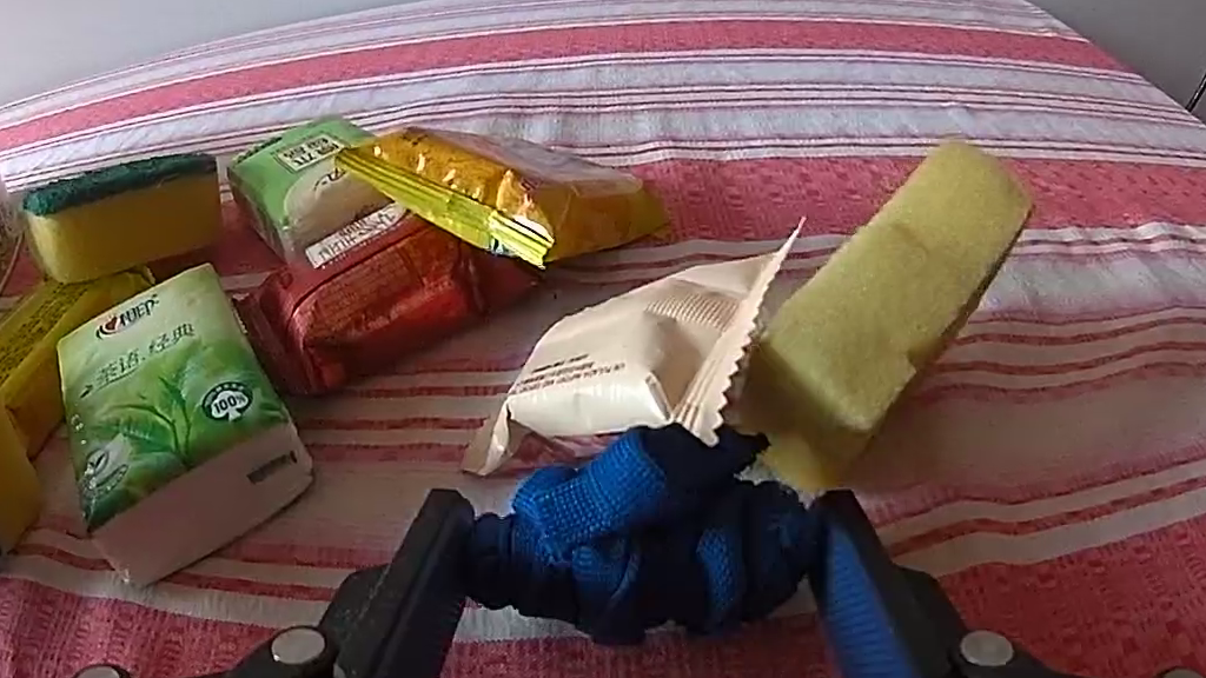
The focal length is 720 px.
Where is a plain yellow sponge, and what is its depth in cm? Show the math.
Location: (889, 321)
Edge pixels: (819, 267), (939, 357)
Span in the image = √((939 - 819)² + (357 - 267)²) = 150 px
True span ≈ 2.5 cm
Distance = focal length · true span / span in the image = 720 · 2.5 / 150 = 12.0 cm
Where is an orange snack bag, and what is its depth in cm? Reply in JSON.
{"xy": [501, 192], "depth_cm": 15.3}
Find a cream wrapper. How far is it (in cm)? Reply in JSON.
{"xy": [642, 363], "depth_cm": 11.3}
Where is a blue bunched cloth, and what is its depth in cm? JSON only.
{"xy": [648, 545], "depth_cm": 9.6}
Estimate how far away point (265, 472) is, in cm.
13.1
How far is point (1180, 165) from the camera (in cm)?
25.5
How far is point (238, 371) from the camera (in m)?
0.135
